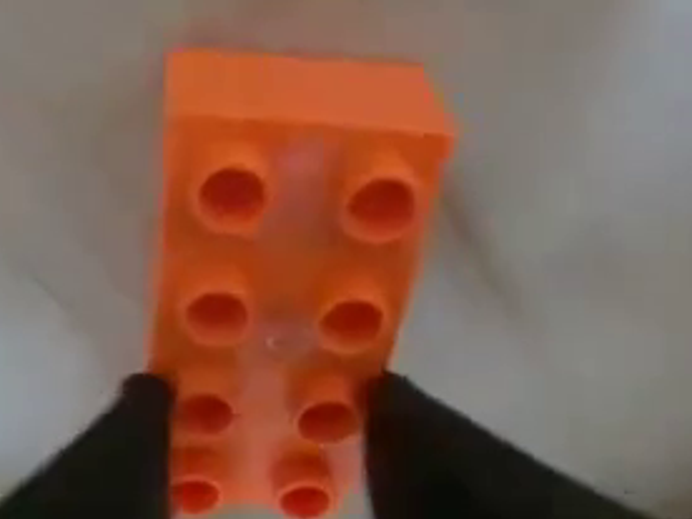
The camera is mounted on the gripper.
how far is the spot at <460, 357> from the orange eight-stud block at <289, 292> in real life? around 58 mm
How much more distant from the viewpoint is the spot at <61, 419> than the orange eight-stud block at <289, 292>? around 49 mm
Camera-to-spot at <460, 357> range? around 145 mm
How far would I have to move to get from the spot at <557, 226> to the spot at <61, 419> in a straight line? around 92 mm
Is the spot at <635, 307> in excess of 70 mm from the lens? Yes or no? yes
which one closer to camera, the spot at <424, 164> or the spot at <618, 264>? the spot at <424, 164>
